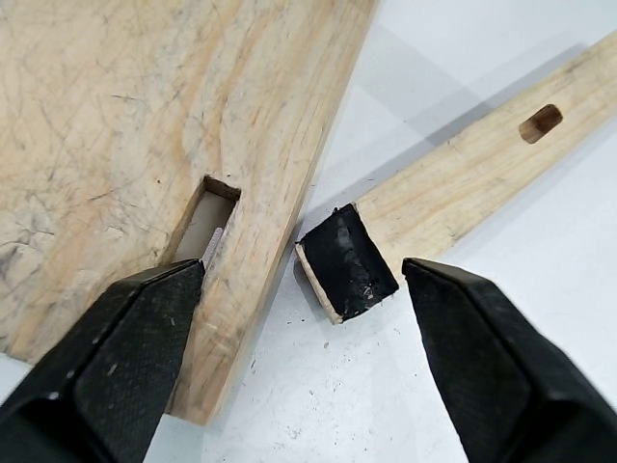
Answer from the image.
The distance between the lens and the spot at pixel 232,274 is 94 mm.
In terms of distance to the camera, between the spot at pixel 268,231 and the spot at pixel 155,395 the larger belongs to the spot at pixel 268,231.
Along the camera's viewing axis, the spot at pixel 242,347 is 94 mm out.
